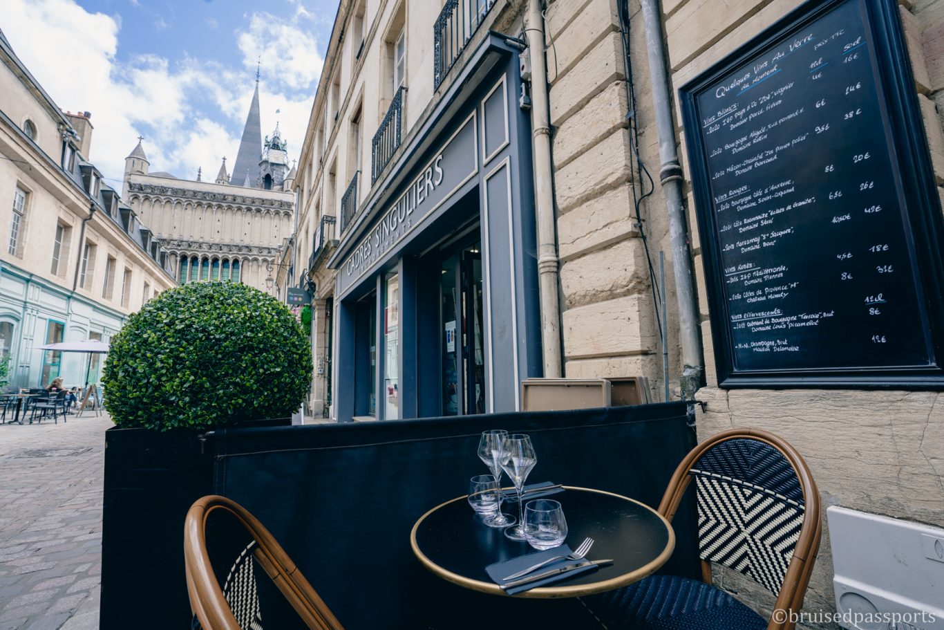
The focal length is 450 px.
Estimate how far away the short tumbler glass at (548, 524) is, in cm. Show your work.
Edges: (544, 498), (544, 550)
Real span across the line of sight ≈ 15.7 cm
Span in pixels = 550 - 498 = 52 px
Distance from the camera = focal length · real span / span in pixels = 450 · 15.7 / 52 = 135.9 cm
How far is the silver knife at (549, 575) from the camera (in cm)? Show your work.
Edges: (502, 589), (610, 559)
Real span across the line of sight ≈ 29.3 cm
Span in pixels = √((610 - 502)² + (589 - 559)²) = 112 px
Distance from the camera = focal length · real span / span in pixels = 450 · 29.3 / 112 = 117.7 cm
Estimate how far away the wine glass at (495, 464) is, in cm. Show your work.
Edges: (491, 429), (499, 528)
Real span across the line of sight ≈ 36.7 cm
Span in pixels = √((499 - 491)² + (528 - 429)²) = 99 px
Distance from the camera = focal length · real span / span in pixels = 450 · 36.7 / 99 = 166.8 cm
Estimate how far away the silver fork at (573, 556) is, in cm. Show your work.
Edges: (505, 581), (593, 539)
Real span across the line of sight ≈ 29.0 cm
Span in pixels = √((593 - 505)² + (581 - 539)²) = 98 px
Distance from the camera = focal length · real span / span in pixels = 450 · 29.0 / 98 = 133.2 cm
